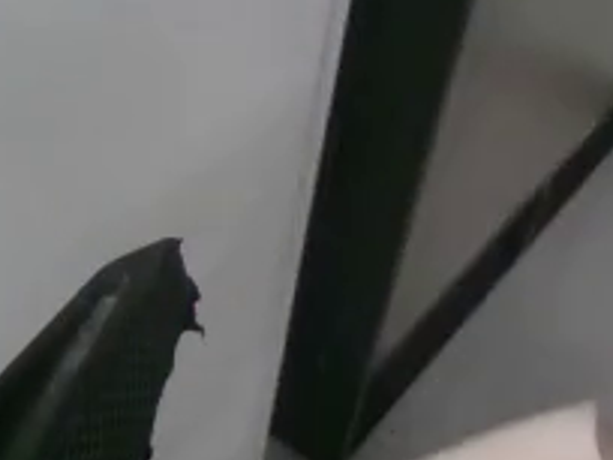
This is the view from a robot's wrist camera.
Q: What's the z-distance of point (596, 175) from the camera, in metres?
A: 1.129 metres
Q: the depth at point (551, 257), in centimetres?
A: 102.9 centimetres
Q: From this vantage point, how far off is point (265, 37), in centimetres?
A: 27.4 centimetres
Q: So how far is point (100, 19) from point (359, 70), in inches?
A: 9.7 inches
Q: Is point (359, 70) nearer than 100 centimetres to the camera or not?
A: Yes
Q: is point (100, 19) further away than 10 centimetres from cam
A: Yes
